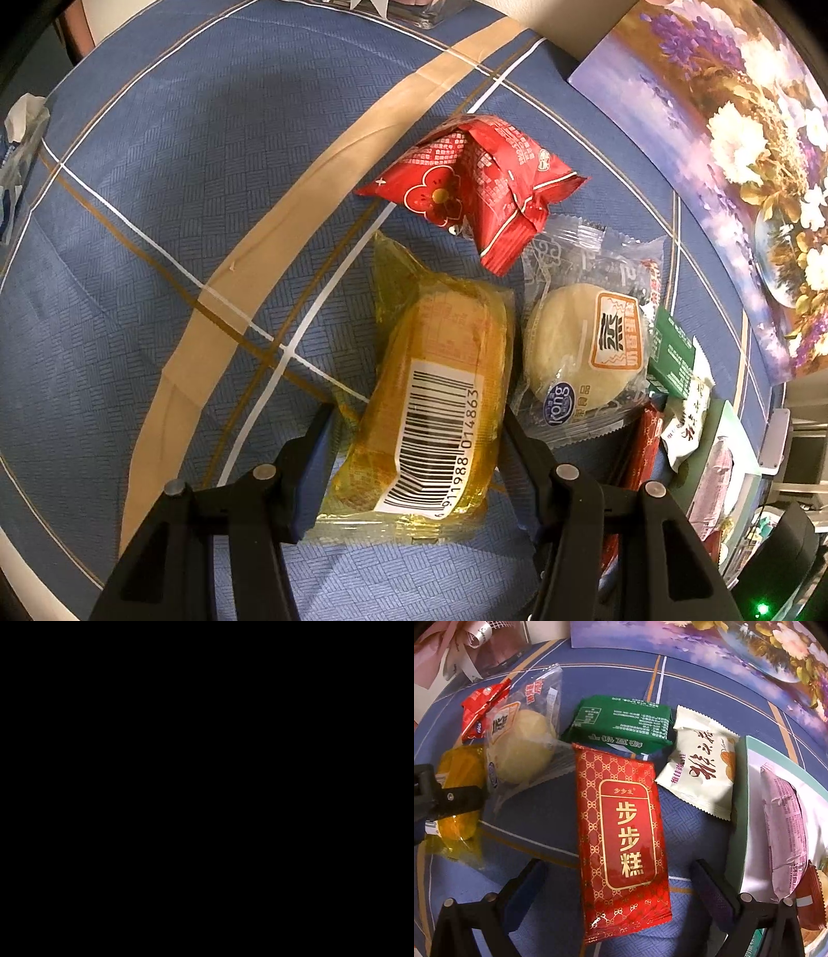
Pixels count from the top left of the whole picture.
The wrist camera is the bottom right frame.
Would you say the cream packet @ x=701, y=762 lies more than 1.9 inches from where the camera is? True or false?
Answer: true
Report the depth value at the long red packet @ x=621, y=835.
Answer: about 3.5 inches
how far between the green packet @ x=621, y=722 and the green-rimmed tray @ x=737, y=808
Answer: about 4.0 inches
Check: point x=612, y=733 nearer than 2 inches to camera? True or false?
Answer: false
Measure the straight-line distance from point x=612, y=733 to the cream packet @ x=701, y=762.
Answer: about 2.5 inches
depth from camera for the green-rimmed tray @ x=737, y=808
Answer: about 4.0 inches
